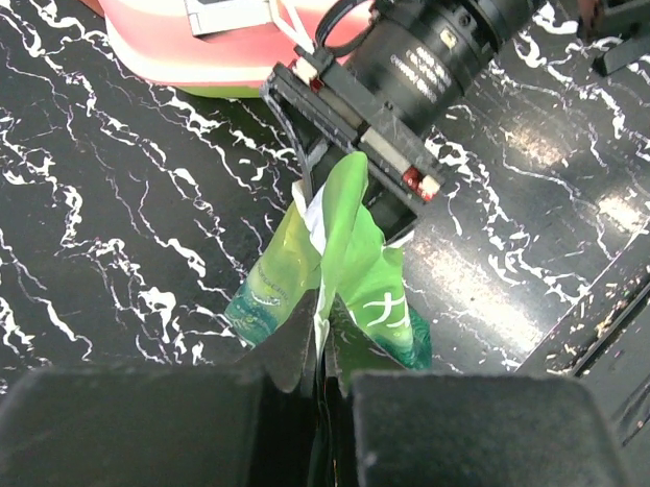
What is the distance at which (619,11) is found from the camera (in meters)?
0.169

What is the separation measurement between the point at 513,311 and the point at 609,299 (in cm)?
8.7

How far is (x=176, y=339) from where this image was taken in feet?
1.312

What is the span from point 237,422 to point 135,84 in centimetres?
49.0

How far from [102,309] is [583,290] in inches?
18.30

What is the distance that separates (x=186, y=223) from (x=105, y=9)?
0.191 metres

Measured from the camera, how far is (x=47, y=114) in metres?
0.446

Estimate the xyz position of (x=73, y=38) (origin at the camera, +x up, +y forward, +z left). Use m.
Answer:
(0.230, 0.454, 0.282)

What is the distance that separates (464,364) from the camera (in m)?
0.369

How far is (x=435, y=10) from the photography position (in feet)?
0.594

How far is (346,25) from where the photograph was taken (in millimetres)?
292

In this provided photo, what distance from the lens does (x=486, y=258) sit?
0.378 metres

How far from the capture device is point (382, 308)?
18.5cm

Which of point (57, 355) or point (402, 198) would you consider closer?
point (402, 198)

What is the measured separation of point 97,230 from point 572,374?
483 mm

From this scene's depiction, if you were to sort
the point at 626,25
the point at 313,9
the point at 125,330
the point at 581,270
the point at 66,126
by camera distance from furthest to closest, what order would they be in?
1. the point at 66,126
2. the point at 125,330
3. the point at 581,270
4. the point at 313,9
5. the point at 626,25

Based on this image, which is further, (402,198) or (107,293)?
(107,293)

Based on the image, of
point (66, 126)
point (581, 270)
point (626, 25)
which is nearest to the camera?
point (626, 25)

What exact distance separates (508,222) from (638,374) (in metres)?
0.171

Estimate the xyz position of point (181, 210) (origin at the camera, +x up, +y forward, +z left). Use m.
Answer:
(0.034, 0.416, 0.147)

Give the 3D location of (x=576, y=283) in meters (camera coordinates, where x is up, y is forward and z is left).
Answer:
(-0.036, 0.366, -0.230)

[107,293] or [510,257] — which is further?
[107,293]

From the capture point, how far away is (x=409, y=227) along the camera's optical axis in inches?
8.10
